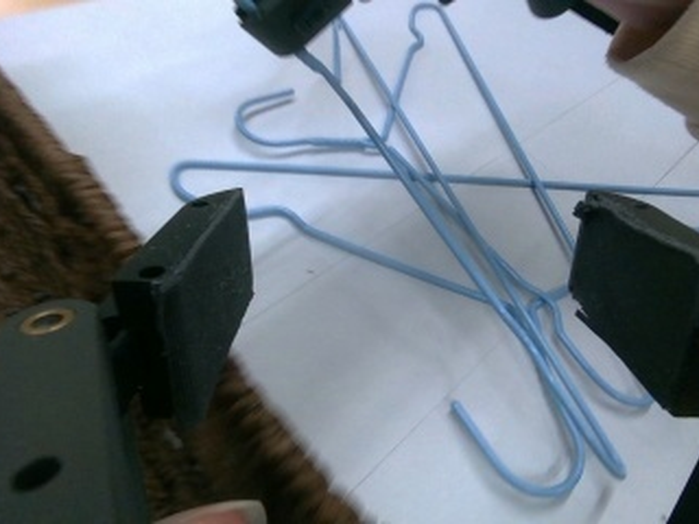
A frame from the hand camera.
The z-distance from the camera to the spot at pixel (210, 348) is 9.1 cm.
Relative to the camera, the spot at pixel (97, 134) sits at a depth of 29.4 cm.
The depth of the spot at pixel (287, 136) is 31.8 cm.
Of the spot at pixel (300, 36) and the spot at pixel (503, 177), the more distant from the viewpoint is the spot at pixel (503, 177).
